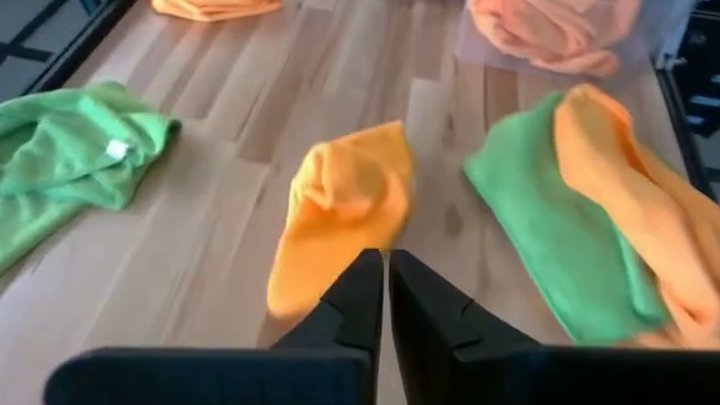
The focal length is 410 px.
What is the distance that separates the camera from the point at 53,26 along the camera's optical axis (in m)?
1.858

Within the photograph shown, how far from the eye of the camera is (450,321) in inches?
2.61

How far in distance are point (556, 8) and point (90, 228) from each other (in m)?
0.548

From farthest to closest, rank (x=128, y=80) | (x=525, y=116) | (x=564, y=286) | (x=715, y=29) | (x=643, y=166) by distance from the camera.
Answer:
(x=715, y=29) > (x=128, y=80) > (x=525, y=116) > (x=643, y=166) > (x=564, y=286)

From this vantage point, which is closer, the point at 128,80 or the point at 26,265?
the point at 26,265

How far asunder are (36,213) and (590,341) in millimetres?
500

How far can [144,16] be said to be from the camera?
549mm

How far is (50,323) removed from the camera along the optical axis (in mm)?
328

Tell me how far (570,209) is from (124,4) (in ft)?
2.024

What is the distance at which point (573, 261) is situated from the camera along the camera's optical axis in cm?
33.9

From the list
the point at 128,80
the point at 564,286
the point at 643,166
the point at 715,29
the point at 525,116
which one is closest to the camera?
the point at 564,286

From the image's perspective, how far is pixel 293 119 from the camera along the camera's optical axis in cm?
46.4

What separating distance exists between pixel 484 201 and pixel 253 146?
25.2 centimetres

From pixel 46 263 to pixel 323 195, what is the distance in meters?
0.256

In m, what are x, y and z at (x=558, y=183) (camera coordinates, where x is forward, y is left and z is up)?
(0.377, -0.183, 0.018)

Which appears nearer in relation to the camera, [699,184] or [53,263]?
[53,263]

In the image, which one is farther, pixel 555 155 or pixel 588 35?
pixel 588 35

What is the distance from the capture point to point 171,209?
0.392 meters

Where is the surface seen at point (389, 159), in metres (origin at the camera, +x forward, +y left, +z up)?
(0.381, -0.027, 0.040)

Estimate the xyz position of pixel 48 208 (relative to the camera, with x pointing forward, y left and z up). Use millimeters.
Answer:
(374, 295, -5)

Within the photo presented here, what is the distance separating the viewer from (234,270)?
1.188 ft

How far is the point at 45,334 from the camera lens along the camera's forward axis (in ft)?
1.059

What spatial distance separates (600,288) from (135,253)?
40.1cm
